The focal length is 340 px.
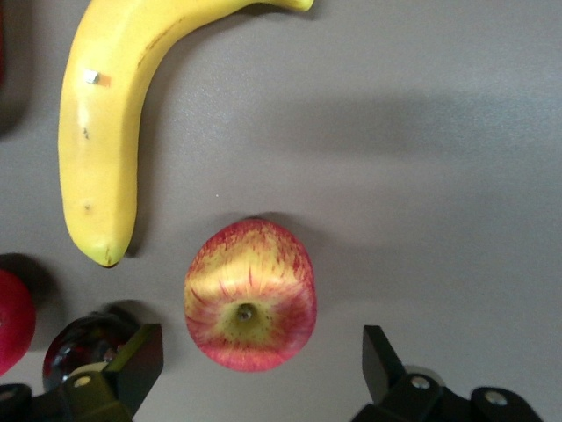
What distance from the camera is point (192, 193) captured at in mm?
210

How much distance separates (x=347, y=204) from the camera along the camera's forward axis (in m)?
0.207

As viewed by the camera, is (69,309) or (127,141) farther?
(69,309)

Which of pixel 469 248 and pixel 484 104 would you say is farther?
pixel 469 248

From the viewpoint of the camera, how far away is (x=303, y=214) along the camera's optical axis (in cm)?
21.0

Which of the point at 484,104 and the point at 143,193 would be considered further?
the point at 143,193

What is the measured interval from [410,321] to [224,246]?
140 mm

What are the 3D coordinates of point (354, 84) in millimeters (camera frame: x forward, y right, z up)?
(189, 39, 72)

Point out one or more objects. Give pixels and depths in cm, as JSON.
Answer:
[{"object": "small round apple", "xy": [250, 295], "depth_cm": 15.5}]

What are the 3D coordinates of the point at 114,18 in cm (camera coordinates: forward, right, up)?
(15.2, -7.6, 8.8)

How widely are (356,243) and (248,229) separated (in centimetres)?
7.4

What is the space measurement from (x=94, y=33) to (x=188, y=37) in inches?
1.96

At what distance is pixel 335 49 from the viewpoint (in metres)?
0.184

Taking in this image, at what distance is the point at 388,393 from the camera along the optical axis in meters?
0.100

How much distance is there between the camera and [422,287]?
219mm

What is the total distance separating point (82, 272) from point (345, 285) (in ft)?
0.577

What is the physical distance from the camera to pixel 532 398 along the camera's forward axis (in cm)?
23.8

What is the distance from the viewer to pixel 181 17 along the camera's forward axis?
0.521 ft
